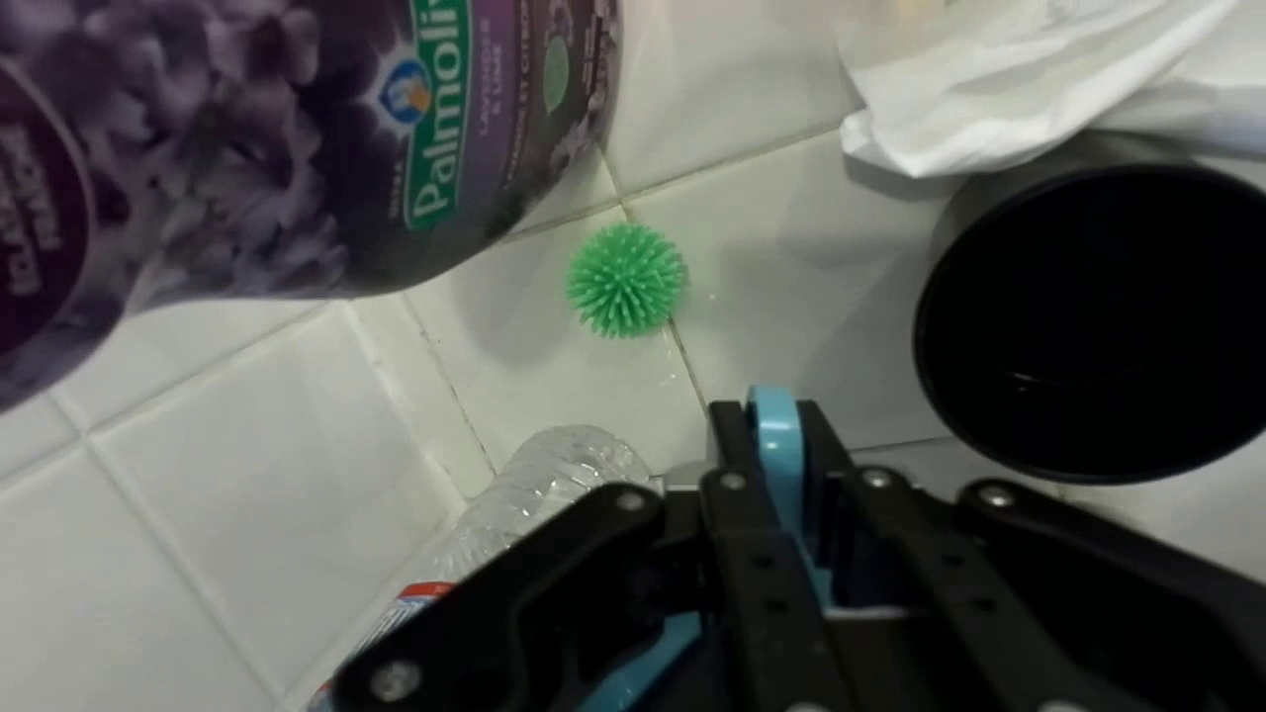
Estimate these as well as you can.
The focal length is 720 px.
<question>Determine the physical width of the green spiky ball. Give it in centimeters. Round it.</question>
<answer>Around 4 centimetres, I'd say.</answer>
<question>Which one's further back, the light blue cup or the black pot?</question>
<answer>That would be the black pot.</answer>
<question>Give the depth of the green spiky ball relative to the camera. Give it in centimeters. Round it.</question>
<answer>Somewhere near 23 centimetres.</answer>
